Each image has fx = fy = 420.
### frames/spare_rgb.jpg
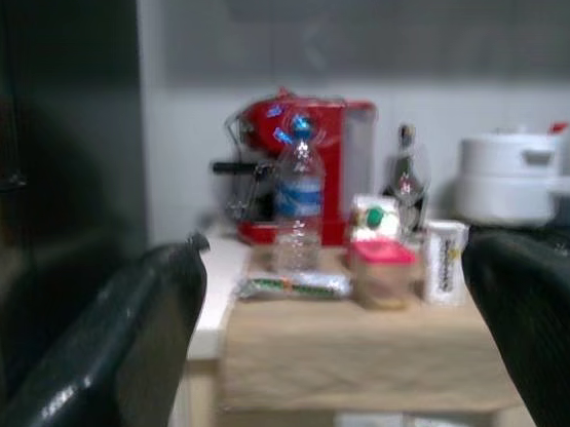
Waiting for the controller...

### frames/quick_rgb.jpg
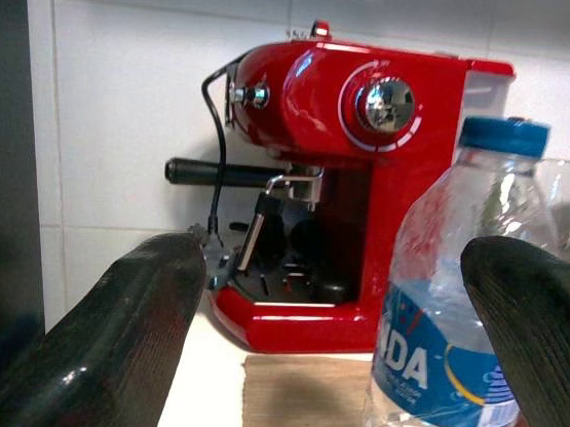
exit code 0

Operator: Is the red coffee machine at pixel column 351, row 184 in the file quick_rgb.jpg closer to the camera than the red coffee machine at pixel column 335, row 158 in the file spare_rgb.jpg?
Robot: yes
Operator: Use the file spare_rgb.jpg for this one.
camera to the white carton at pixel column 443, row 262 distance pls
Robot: 19.1 in
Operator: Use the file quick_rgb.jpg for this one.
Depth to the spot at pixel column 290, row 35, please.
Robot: 21.1 in
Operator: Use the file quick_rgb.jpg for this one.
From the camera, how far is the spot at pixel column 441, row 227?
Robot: 6.0 in
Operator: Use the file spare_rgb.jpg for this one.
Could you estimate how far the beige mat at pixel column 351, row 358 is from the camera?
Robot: 17.0 in
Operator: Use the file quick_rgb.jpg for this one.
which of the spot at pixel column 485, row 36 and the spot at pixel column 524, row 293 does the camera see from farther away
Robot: the spot at pixel column 485, row 36
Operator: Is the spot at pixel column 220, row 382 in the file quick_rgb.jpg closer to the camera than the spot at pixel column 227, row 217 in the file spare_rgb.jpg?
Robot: yes
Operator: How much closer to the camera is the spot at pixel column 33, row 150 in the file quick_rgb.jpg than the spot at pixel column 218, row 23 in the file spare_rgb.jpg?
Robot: 16.5 in
